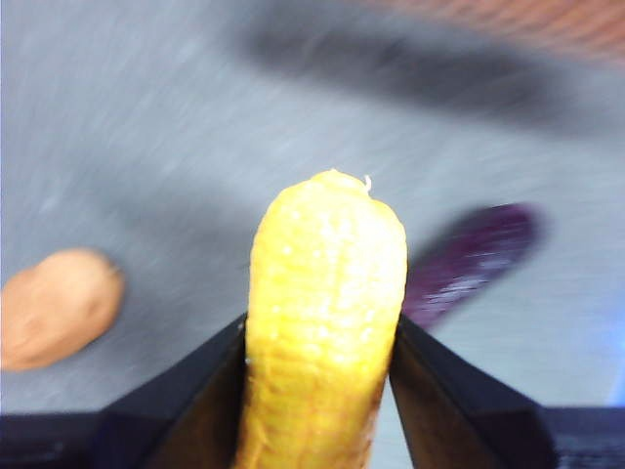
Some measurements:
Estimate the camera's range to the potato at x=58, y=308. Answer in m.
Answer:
It's roughly 0.269 meters from the lens.
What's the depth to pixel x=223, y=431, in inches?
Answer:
Roughly 4.1 inches.
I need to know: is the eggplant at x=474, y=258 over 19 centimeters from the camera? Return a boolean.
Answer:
True
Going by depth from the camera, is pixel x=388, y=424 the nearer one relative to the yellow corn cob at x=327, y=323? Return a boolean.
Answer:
False
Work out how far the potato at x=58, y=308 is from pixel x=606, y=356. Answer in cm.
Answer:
33.9 centimeters
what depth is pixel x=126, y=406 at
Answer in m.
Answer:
That's 0.084 meters.
